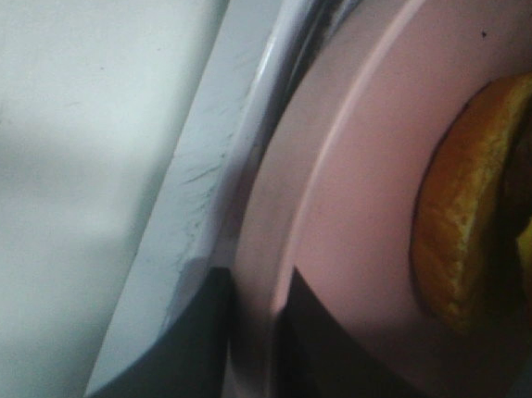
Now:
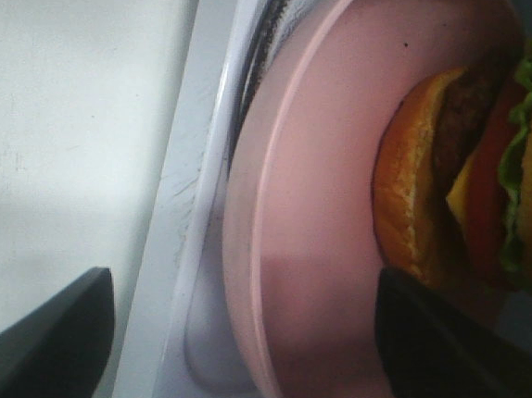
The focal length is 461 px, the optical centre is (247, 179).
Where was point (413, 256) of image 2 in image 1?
[455, 294]
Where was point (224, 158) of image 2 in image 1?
[256, 144]
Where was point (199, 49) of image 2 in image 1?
[244, 5]
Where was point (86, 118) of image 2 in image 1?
[94, 69]
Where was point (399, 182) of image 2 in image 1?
[455, 207]
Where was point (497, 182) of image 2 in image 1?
out of view
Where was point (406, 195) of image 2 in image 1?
[461, 224]
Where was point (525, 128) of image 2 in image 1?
out of view
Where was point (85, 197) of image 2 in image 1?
[80, 165]
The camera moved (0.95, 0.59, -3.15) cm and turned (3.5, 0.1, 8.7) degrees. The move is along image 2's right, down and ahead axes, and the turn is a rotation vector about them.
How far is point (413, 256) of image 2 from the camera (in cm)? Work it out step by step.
Same point in image 1: (455, 294)
Lens distortion: small
Corrected for the turn = (455, 294) rotated by (-3.5, -0.1, -8.7) degrees = (475, 291)
Parallax in x = 475 - 413 = 62 px
Pixels from centre = 475 - 247 = 228 px
Depth = (focal length × move right - pixels from centre × move ahead) / parallax = (461 × 0.95 - 228 × (-3.15)) / 62 = (437.95 - (-718.2)) / 62 = 1156.15 / 62 = 18.6 cm
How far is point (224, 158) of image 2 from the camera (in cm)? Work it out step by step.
Same point in image 1: (256, 144)
Lens distortion: small
Corrected for the turn = (256, 144) rotated by (-3.5, -0.1, -8.7) degrees = (252, 171)
Parallax in x = 252 - 224 = 28 px
Pixels from centre = 252 - 247 = 5 px
Depth = (focal length × move right - pixels from centre × move ahead) / parallax = (461 × 0.95 - 5 × (-3.15)) / 28 = (437.95 - (-15.75)) / 28 = 453.7 / 28 = 16.2 cm
